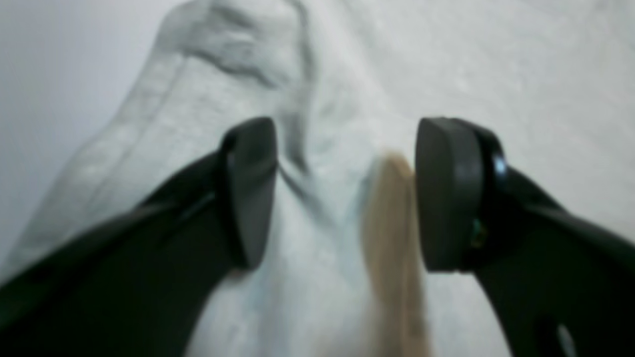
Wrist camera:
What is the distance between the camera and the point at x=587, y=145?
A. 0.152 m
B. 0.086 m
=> A
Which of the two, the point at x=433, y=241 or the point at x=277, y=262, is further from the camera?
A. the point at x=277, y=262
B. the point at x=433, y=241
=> A
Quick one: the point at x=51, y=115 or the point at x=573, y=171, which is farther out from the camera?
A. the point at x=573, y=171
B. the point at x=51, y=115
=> A
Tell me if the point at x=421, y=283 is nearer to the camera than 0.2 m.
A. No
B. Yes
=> B
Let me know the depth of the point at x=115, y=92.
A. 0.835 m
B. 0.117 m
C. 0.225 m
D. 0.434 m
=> B
